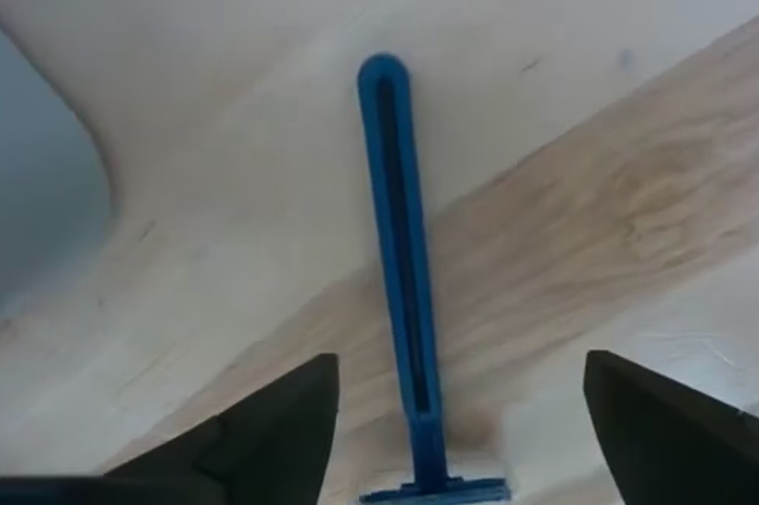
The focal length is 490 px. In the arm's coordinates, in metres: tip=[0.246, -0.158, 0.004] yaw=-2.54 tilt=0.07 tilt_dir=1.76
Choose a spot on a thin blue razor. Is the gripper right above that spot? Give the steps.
Thin blue razor: at (400, 260)
Going straight down, the gripper lands at: (465, 328)
Offset right in the image ~ -0.016 m
Offset up in the image ~ 0.019 m
Image right, in the arm's axes = (cos(yaw), sin(yaw)) = (cos(-2.54), sin(-2.54)) = (-0.824, -0.566)
Image up, in the arm's axes = (-sin(yaw), cos(yaw)) = (0.566, -0.824)
Move = offset right * image right + offset up * image up = -0.016 * (-0.824, -0.566) + 0.019 * (0.566, -0.824) = (0.024, -0.007) m
Target = tip + move = (0.246, -0.158) + (0.024, -0.007) = (0.270, -0.165) m
Length of the move = sqrt(0.024**2 + (-0.007)**2) = 0.025 m
Lined up (within 0.02 m)? 0.025 >= 0.02, so no
